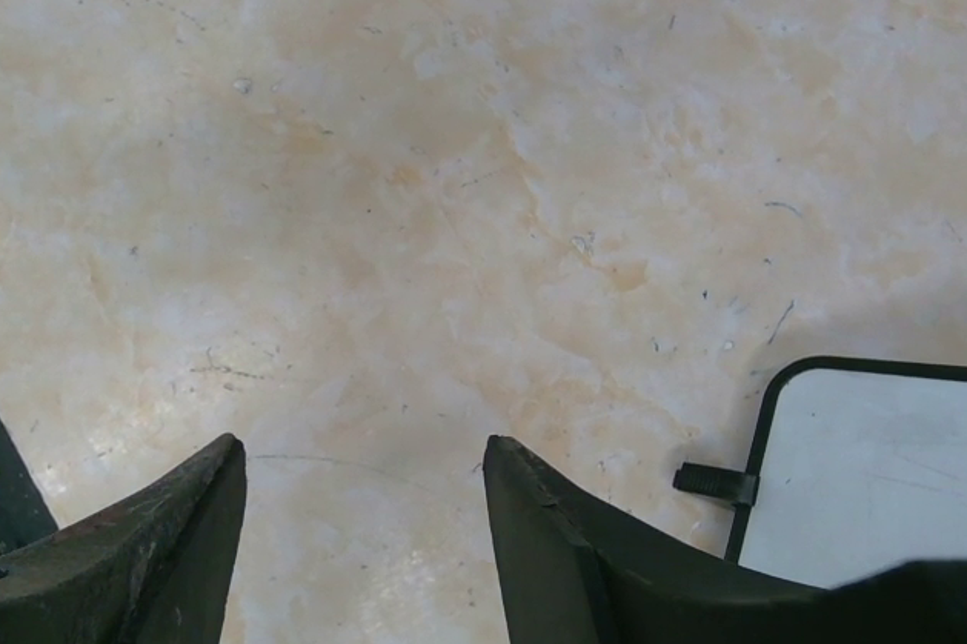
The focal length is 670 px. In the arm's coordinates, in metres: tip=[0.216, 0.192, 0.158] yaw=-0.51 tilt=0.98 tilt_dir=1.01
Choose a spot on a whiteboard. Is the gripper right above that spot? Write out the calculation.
Whiteboard: at (900, 460)
Spot straight below the gripper: (349, 438)
Error right in the picture: about 0.202 m
Error up in the picture: about -0.006 m
Picture right, in the arm's axes = (cos(yaw), sin(yaw)) = (cos(-0.51), sin(-0.51)) = (0.873, -0.488)
Picture up, in the arm's axes = (-sin(yaw), cos(yaw)) = (0.488, 0.873)
Move = error right * picture right + error up * picture up = 0.202 * (0.873, -0.488) + (-0.006) * (0.488, 0.873) = (0.173, -0.104) m
Target = tip + move = (0.216, 0.192) + (0.173, -0.104) = (0.389, 0.088) m
Length of the move = sqrt(0.173^2 + (-0.104)^2) = 0.202 m
Lined up (within 0.02 m)? 0.202 >= 0.02, so no
